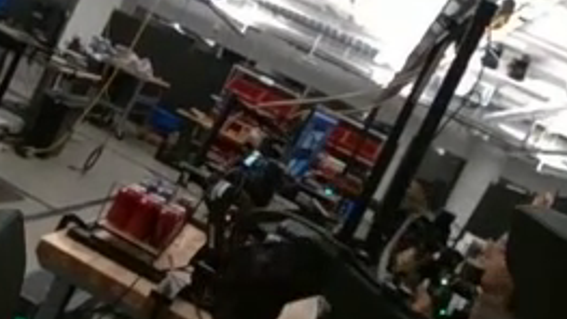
the surface at 61,61 distance to camera - 5.9 m
the surface at 186,24 distance to camera - 6.0 m
the surface at 115,276 distance to camera - 1.8 m
the surface at 1,313 distance to camera - 0.1 m
the surface at 184,52 distance to camera - 6.0 m
the surface at 236,289 distance to camera - 0.7 m
distance the surface at 1,313 to the surface at 253,294 - 0.6 m
